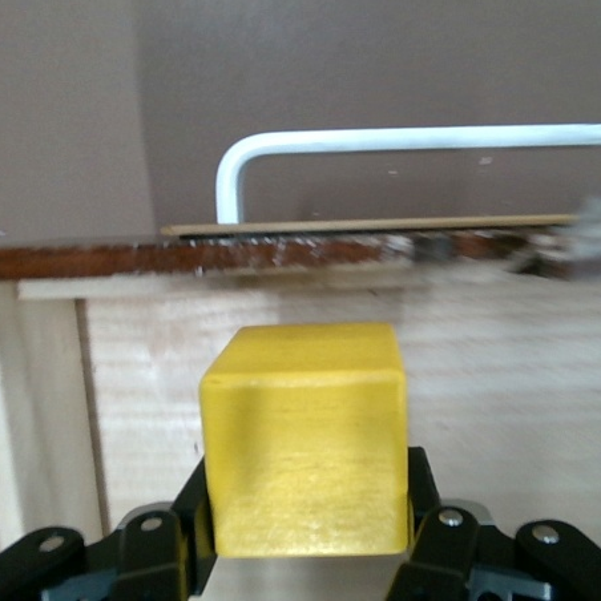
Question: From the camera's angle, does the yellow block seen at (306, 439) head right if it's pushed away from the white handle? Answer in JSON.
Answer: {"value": "no"}

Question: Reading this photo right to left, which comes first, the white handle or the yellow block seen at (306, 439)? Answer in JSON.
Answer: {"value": "the white handle"}

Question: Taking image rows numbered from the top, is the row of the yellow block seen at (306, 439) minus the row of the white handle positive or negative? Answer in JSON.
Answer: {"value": "positive"}

